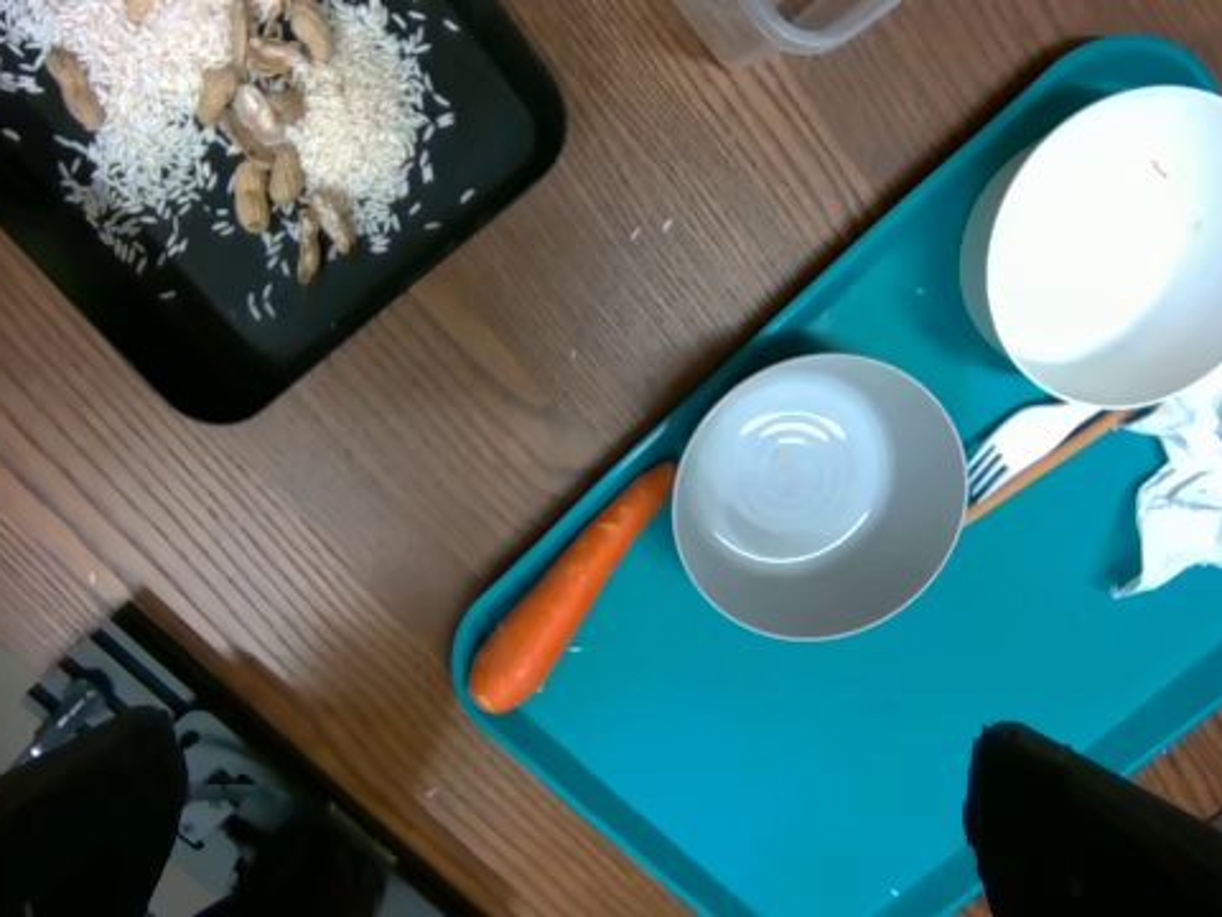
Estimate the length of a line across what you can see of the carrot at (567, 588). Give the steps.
Physical size ≈ 13.0 cm
Endpoints: (483, 706), (656, 467)
Size in the image = √((656 − 483)² + (706 − 467)²) = 295 px
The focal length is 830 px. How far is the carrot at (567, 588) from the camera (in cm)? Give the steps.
Distance = focal length × physical size / size in the image = 830 × 13.0 / 295 = 36.6 cm
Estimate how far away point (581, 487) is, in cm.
36.9
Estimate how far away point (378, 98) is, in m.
0.313
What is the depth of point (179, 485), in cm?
35.6
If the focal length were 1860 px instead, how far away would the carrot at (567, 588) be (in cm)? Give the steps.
Distance = focal length × physical size / size in the image = 1860 × 13.0 / 295 = 82.0 cm
